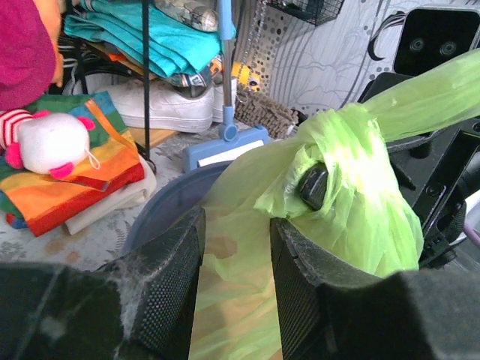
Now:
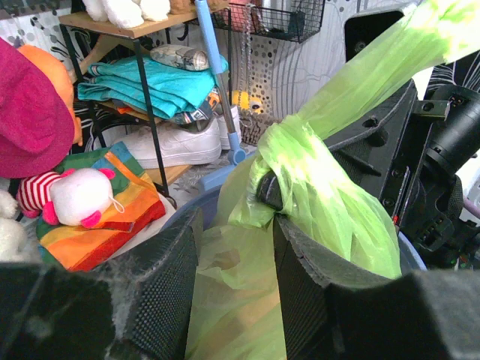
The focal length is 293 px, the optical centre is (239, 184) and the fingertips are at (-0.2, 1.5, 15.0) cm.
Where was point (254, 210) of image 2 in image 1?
[289, 204]
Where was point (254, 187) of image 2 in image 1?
[297, 179]
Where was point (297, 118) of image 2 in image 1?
[362, 110]
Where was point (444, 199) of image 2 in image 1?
[444, 220]
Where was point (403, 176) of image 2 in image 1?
[439, 195]
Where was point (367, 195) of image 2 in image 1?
[411, 212]
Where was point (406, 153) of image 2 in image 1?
[444, 171]
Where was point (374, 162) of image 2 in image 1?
[411, 174]
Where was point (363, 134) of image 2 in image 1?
[414, 142]
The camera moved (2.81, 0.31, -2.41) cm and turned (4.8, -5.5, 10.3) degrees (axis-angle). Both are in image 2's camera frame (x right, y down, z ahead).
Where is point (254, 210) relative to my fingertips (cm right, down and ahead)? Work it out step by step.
Same point in image 1: (289, 204)
Lens distortion: small
Without the rotation = (289, 204) rotated by (-4.8, 5.5, -10.3) degrees = (324, 217)
Parallax in x = 324 - 254 = 70 px
Pixels from centre = 324 - 239 = 85 px
Depth = (focal length × move right - pixels from centre × move ahead) / parallax = (293 × 2.81 - 85 × (-2.41)) / 70 = (823.33 - (-204.85)) / 70 = 1028.18 / 70 = 14.7 cm
Right of the camera = (x - centre x) × depth / focal length = (254 - 239) × 14.7 / 293 = 0.8 cm
Down from the camera = (y - centre y) × depth / focal length = (210 - 184) × 14.7 / 293 = 1.3 cm
Offset = (right, down, depth) - fingertips = (0.8, 1.3, 14.7) - (-0.2, 1.5, 15.0) = (1.0, -0.2, -0.3) cm
Between the fingers? yes
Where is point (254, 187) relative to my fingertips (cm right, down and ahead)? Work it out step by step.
Same point in image 1: (297, 179)
Lens distortion: small
Without the rotation = (297, 179) rotated by (-4.8, 5.5, -10.3) degrees = (327, 191)
Parallax in x = 327 - 254 = 73 px
Pixels from centre = 327 - 239 = 88 px
Depth = (focal length × move right - pixels from centre × move ahead) / parallax = (293 × 2.81 - 88 × (-2.41)) / 73 = (823.33 - (-212.08)) / 73 = 1035.41 / 73 = 14.2 cm
Right of the camera = (x - centre x) × depth / focal length = (254 - 239) × 14.2 / 293 = 0.7 cm
Down from the camera = (y - centre y) × depth / focal length = (187 - 184) × 14.2 / 293 = 0.1 cm
Offset = (right, down, depth) - fingertips = (0.7, 0.1, 14.2) - (-0.2, 1.5, 15.0) = (0.9, -1.4, -0.8) cm
Between the fingers? maybe
